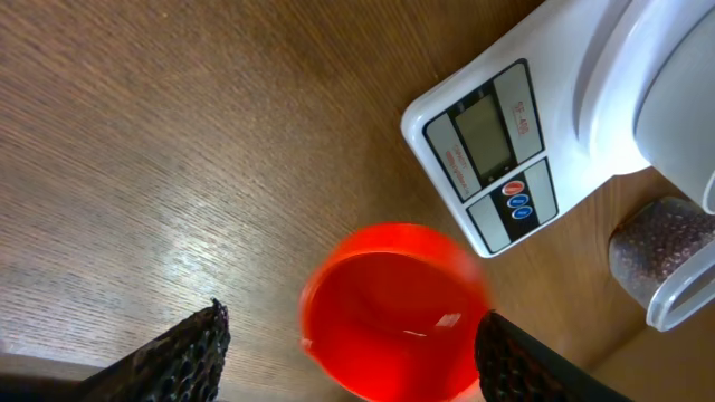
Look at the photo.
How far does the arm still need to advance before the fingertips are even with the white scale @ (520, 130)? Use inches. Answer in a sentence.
Measured along the approach axis, the fingertips are short of the white scale @ (520, 130) by 4.6 inches.

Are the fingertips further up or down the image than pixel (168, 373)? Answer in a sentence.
The fingertips are further up in the image.

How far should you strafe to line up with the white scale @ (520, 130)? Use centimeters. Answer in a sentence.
I need to move sideways to line up with the white scale @ (520, 130), and the move is 8.6 centimeters to the right.

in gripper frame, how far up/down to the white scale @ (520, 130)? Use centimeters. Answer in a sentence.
The gripper's vertical error to the white scale @ (520, 130), expressed in its own frame, is 2.2 centimeters up.

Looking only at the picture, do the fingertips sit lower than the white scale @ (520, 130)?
Yes.

